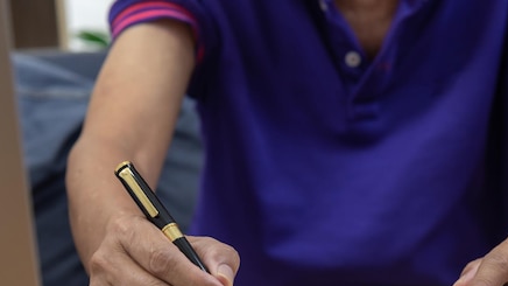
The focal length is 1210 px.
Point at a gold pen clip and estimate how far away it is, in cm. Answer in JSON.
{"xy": [138, 190], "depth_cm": 69.0}
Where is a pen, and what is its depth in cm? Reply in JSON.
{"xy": [173, 234], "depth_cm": 68.4}
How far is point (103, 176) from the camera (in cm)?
84.7
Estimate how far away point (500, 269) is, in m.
0.73
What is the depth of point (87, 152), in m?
0.89
